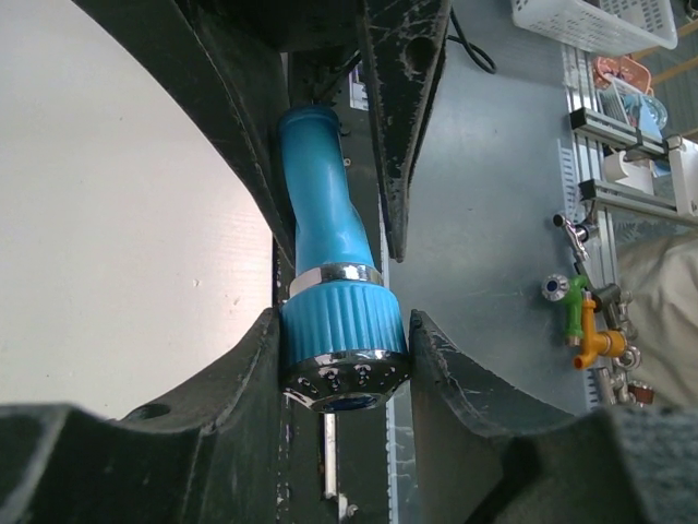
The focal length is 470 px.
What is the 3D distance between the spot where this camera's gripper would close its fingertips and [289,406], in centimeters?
31.3

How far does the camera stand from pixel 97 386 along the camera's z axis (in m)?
0.36

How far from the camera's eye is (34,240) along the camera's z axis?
1.166 ft

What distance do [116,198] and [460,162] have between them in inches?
16.06

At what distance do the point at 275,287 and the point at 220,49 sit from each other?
13.52 inches

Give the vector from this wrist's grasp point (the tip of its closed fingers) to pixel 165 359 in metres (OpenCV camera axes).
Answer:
(-0.152, 0.062, 0.239)

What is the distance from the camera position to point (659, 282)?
2.887 ft

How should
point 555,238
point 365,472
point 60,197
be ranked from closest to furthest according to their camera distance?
1. point 60,197
2. point 365,472
3. point 555,238

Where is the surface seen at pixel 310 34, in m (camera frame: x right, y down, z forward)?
(-0.013, -0.077, 0.158)

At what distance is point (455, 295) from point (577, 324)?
0.675ft

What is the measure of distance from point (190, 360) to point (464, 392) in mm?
356

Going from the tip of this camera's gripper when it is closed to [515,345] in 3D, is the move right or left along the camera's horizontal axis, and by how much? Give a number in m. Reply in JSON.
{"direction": "right", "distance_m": 0.214}

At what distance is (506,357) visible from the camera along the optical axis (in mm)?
587

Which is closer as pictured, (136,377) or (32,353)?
(32,353)

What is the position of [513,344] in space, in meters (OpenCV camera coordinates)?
(0.211, 0.106, 0.598)

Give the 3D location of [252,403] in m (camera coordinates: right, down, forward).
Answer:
(-0.017, 0.025, 0.085)

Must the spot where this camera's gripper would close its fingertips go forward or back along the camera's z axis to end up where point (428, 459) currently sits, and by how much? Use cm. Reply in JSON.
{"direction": "back", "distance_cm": 4.5}

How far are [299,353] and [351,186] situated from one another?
396 mm

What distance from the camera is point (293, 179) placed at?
14.4cm

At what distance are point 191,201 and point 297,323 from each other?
327mm

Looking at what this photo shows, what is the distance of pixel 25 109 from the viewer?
36.8 cm

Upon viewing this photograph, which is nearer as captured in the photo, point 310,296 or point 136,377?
point 310,296

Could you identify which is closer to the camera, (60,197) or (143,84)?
(60,197)

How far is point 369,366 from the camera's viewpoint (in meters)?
0.12

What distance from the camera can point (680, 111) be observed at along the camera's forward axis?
2742 millimetres

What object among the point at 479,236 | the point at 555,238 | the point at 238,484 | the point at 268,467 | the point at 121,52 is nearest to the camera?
the point at 238,484

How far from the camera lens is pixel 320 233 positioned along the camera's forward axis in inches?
5.55
